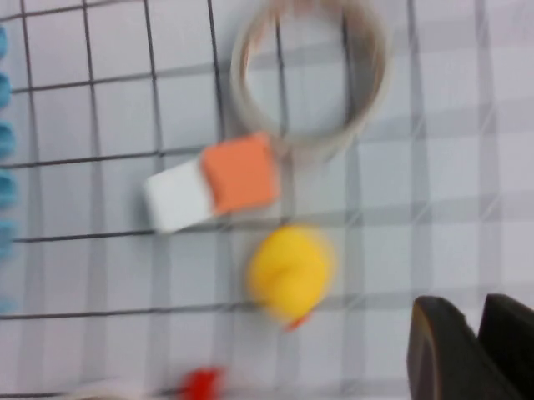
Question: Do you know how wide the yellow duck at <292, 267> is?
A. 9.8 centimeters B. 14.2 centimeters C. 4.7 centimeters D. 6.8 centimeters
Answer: C. 4.7 centimeters

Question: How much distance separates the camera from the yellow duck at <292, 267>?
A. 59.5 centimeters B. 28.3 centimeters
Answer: B. 28.3 centimeters

